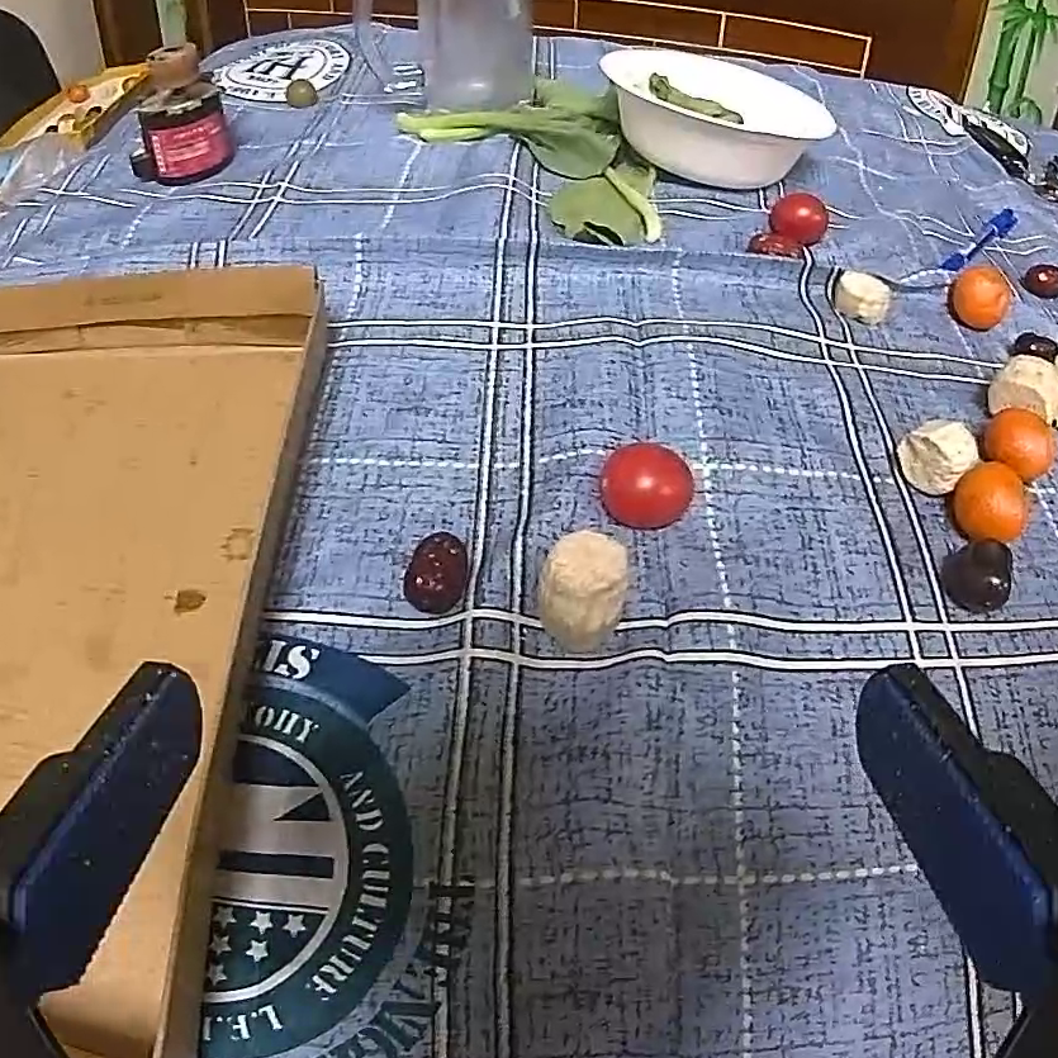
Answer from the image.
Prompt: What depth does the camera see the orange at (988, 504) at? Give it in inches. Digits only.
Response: 10.0

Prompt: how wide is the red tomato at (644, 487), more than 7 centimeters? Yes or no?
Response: no

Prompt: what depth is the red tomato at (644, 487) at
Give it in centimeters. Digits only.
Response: 26.2

